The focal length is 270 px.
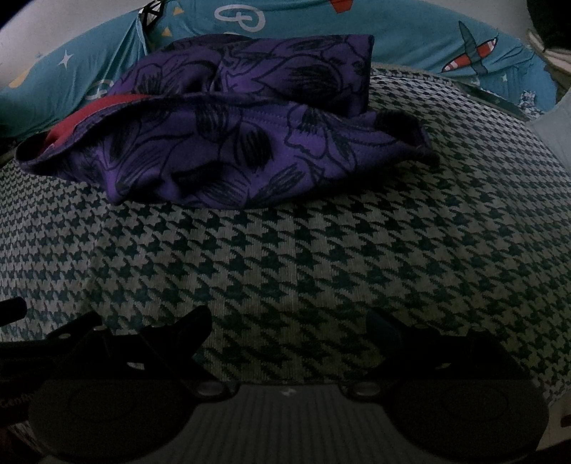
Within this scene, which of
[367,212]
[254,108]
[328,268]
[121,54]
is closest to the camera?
[254,108]

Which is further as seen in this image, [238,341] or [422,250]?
[422,250]

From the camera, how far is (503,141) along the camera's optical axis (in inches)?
10.63

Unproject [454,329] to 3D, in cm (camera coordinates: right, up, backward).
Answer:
(11.5, -5.6, -15.1)

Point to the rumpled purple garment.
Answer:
(227, 150)

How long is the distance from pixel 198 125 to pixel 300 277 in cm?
12.4

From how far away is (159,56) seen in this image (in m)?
0.182

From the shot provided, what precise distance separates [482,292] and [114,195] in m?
0.293

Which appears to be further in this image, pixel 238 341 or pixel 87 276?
pixel 87 276

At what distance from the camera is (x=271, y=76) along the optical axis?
6.40 inches

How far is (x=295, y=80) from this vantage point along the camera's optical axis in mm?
163

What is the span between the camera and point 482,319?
15.2 centimetres

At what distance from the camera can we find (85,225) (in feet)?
0.703

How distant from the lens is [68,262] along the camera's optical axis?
0.626ft

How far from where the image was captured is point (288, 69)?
16.0 cm

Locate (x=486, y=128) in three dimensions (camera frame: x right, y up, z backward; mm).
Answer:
(296, 176, -283)

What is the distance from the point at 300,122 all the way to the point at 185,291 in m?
0.137

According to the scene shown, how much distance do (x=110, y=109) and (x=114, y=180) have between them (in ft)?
0.187
